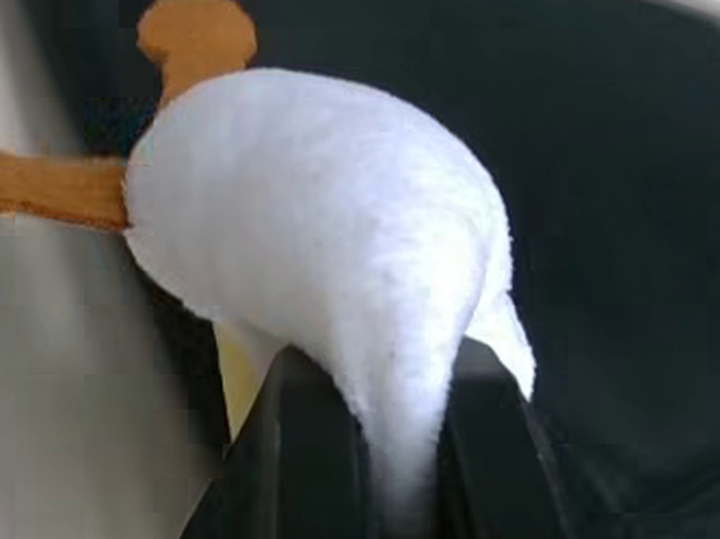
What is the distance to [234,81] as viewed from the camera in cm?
10.4

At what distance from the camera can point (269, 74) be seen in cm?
10.4

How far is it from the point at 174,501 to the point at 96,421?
2.1 cm

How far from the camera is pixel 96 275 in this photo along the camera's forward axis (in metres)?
0.176

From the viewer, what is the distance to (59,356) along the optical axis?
0.529 feet

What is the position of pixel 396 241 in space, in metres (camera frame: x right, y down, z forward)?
(0.003, -0.003, 0.076)

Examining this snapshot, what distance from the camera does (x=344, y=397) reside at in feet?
0.233

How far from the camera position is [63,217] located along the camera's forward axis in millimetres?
107

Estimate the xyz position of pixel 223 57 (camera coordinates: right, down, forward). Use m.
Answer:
(-0.021, -0.032, 0.128)

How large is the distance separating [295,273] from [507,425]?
24mm

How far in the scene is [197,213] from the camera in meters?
0.096

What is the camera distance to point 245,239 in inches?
3.48

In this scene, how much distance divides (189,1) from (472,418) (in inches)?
3.81

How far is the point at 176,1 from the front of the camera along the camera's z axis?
0.138 m

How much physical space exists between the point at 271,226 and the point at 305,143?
0.035 ft

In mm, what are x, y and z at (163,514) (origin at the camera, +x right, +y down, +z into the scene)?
(-36, 44, 153)

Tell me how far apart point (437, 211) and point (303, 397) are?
0.022 meters

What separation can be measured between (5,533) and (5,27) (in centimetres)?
13.0
